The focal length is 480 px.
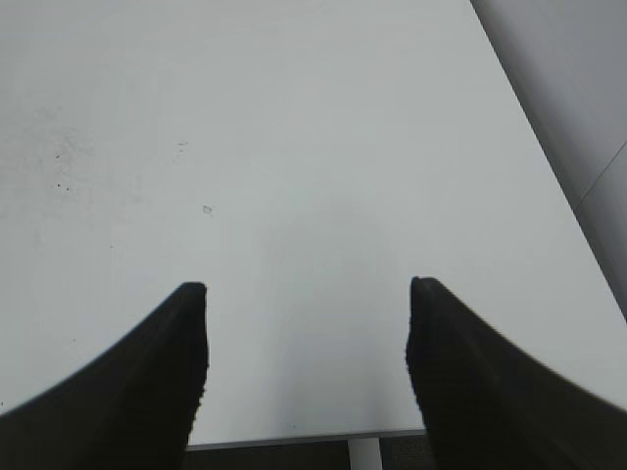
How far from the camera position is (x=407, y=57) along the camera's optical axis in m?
0.540

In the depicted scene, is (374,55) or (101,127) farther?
(374,55)

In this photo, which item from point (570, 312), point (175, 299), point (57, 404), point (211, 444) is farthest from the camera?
point (570, 312)

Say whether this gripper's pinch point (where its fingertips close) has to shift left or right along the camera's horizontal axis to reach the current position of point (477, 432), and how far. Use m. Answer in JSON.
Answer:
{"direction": "right", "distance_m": 0.027}

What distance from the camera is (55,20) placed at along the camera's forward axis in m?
0.560

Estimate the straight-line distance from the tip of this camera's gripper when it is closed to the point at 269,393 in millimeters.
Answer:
219

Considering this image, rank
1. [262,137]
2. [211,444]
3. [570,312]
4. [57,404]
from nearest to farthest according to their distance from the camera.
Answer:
[57,404]
[211,444]
[570,312]
[262,137]

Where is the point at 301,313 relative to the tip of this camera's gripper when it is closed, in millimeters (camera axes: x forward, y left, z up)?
(232, 10, -46)

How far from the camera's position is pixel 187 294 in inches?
4.27

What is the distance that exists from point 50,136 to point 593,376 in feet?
1.603

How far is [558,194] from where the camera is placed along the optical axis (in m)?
0.429

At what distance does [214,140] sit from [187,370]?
377mm

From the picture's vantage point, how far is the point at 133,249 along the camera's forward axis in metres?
0.381

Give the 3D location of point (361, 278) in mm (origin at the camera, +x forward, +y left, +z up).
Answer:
(372, -36, -48)

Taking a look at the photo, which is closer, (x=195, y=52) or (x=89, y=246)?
(x=89, y=246)

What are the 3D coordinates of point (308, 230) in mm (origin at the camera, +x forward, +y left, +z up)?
(397, 6, -11)

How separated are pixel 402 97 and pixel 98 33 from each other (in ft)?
1.143

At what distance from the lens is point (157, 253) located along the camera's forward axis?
380mm

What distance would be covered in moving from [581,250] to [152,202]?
0.357 meters

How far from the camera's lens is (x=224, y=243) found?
387mm

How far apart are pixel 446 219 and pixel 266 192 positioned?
15.6 cm

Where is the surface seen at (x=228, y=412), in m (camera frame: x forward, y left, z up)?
(0.310, 0.056, -0.126)

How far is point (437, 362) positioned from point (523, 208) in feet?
1.170

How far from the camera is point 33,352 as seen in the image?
0.330m

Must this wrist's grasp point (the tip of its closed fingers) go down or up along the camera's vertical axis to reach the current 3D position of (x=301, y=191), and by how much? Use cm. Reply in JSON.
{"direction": "up", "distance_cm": 4.8}

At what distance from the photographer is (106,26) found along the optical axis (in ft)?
1.823
